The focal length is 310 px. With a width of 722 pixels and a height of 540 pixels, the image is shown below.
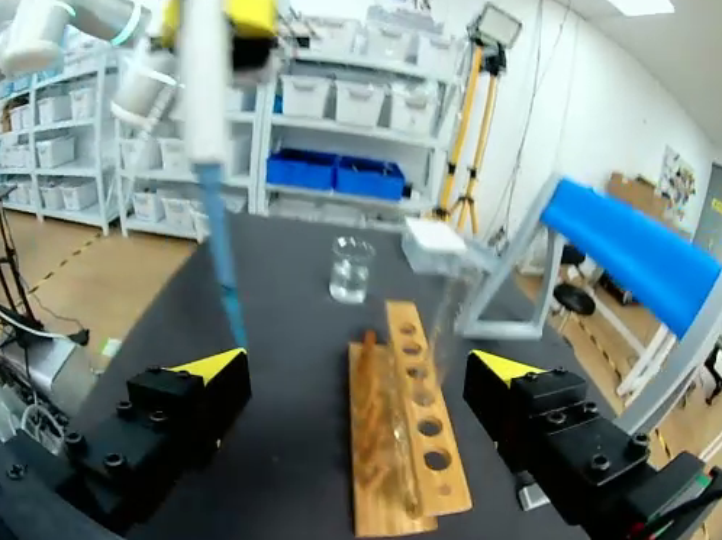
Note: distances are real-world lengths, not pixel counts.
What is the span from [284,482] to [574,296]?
187.3 cm

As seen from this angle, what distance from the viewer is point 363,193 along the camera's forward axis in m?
1.80

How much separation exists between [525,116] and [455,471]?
108.75 inches

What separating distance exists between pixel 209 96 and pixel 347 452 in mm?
306

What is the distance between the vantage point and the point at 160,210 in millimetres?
1944

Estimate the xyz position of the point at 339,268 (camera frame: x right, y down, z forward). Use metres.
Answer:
(-0.032, -0.002, 0.459)

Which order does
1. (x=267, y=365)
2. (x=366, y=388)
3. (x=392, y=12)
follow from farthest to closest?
(x=392, y=12) → (x=267, y=365) → (x=366, y=388)

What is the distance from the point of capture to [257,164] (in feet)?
5.72

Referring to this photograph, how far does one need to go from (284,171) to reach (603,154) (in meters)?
3.10

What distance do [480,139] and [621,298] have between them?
7.571 ft

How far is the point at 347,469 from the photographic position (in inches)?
9.67

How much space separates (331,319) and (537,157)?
106.20 inches

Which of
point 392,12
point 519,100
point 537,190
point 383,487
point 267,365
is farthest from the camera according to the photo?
point 537,190

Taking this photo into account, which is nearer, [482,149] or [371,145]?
[482,149]

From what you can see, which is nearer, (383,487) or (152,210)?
(383,487)

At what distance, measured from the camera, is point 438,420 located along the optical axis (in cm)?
21.7

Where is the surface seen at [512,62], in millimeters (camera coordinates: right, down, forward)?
(1272, -1690, 1874)

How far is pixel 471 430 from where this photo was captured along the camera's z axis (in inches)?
11.69

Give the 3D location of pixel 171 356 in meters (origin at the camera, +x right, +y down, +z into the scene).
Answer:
(-0.232, 0.112, 0.315)

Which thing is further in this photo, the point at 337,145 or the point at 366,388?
the point at 337,145

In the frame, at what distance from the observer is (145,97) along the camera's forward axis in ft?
0.84

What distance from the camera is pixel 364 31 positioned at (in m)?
1.42

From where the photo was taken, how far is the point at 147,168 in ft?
5.57
